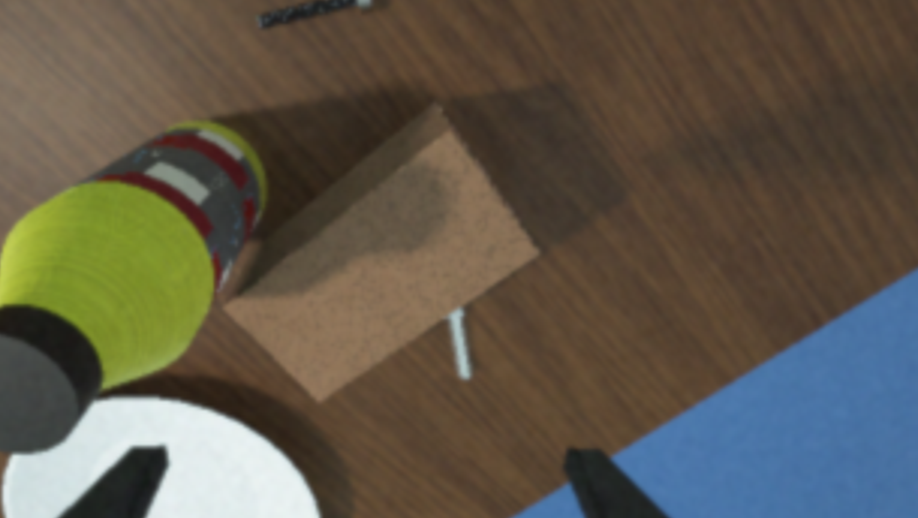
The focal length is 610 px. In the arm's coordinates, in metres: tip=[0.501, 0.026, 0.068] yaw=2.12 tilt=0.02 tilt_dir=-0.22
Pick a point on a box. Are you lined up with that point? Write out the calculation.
Box: pixel (380, 257)
Spot straight below the gripper: (373, 244)
Offset right in the picture ≈ 0.003 m
Offset up in the picture ≈ -0.004 m
Picture right, in the arm's axes = (cos(yaw), sin(yaw)) = (cos(2.12), sin(2.12)) = (-0.522, 0.853)
Picture up, in the arm's axes = (-sin(yaw), cos(yaw)) = (-0.853, -0.522)
Move = offset right * picture right + offset up * picture up = 0.003 * (-0.522, 0.853) + (-0.004) * (-0.853, -0.522) = (0.002, 0.005) m
Goal = tip + move = (0.501, 0.026) + (0.002, 0.005) = (0.503, 0.031) m
Distance to move = sqrt(0.002^2 + 0.005^2) = 0.005 m
Lined up (within 0.02 m)? 0.005 < 0.02, so yes
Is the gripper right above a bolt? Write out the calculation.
Bolt: pixel (320, 7)
Spot straight below the gripper: (373, 244)
Offset right in the picture ≈ -0.021 m
Offset up in the picture ≈ 0.074 m
Picture right, in the arm's axes = (cos(yaw), sin(yaw)) = (cos(2.12), sin(2.12)) = (-0.522, 0.853)
Picture up, in the arm's axes = (-sin(yaw), cos(yaw)) = (-0.853, -0.522)
Move = offset right * picture right + offset up * picture up = -0.021 * (-0.522, 0.853) + 0.074 * (-0.853, -0.522) = (-0.052, -0.057) m
Goal = tip + move = (0.501, 0.026) + (-0.052, -0.057) = (0.449, -0.031) m
Distance to move = sqrt((-0.052)^2 + (-0.057)^2) = 0.077 m
Lined up (within 0.02 m)? 0.077 >= 0.02, so no
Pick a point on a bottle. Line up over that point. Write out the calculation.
Bottle: pixel (100, 287)
Spot straight below the gripper: (373, 244)
Offset right in the picture ≈ -0.063 m
Offset up in the picture ≈ 0.016 m, ignoring height (the point only appears below the landing spot because of the viewpoint)
Picture right, in the arm's axes = (cos(yaw), sin(yaw)) = (cos(2.12), sin(2.12)) = (-0.522, 0.853)
Picture up, in the arm's axes = (-sin(yaw), cos(yaw)) = (-0.853, -0.522)
Move = offset right * picture right + offset up * picture up = -0.063 * (-0.522, 0.853) + 0.016 * (-0.853, -0.522) = (0.019, -0.062) m
Goal = tip + move = (0.501, 0.026) + (0.019, -0.062) = (0.520, -0.036) m
Distance to move = sqrt(0.019^2 + (-0.062)^2) = 0.065 m
Lined up already (within 0.02 m)? 0.065 >= 0.02, so no
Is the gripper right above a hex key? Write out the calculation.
Hex key: pixel (459, 344)
Spot straight below the gripper: (373, 244)
Offset right in the picture ≈ 0.042 m
Offset up in the picture ≈ -0.071 m
Picture right, in the arm's axes = (cos(yaw), sin(yaw)) = (cos(2.12), sin(2.12)) = (-0.522, 0.853)
Picture up, in the arm's axes = (-sin(yaw), cos(yaw)) = (-0.853, -0.522)
Move = offset right * picture right + offset up * picture up = 0.042 * (-0.522, 0.853) + (-0.071) * (-0.853, -0.522) = (0.039, 0.073) m
Goal = tip + move = (0.501, 0.026) + (0.039, 0.073) = (0.540, 0.099) m
Distance to move = sqrt(0.039^2 + 0.073^2) = 0.083 m
Lined up (within 0.02 m)? 0.083 >= 0.02, so no
